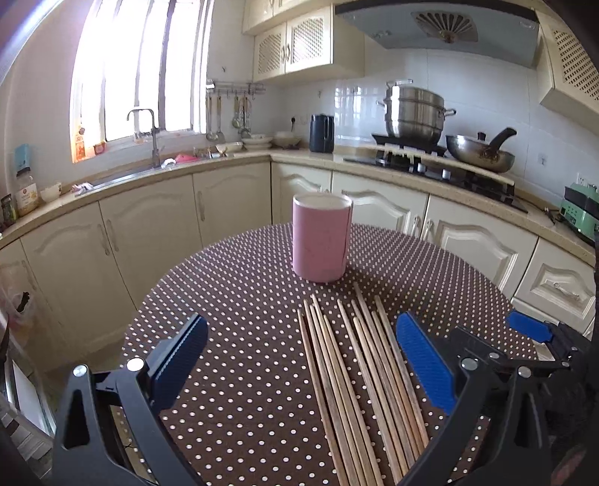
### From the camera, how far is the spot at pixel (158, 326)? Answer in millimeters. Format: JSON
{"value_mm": 236}

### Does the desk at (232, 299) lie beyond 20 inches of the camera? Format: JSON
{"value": false}

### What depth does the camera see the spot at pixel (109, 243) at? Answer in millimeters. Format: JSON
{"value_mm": 702}

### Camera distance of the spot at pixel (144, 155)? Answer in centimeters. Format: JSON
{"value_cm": 109.6}

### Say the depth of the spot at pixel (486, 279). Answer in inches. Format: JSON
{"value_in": 13.0}

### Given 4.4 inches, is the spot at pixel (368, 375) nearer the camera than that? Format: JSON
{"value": false}

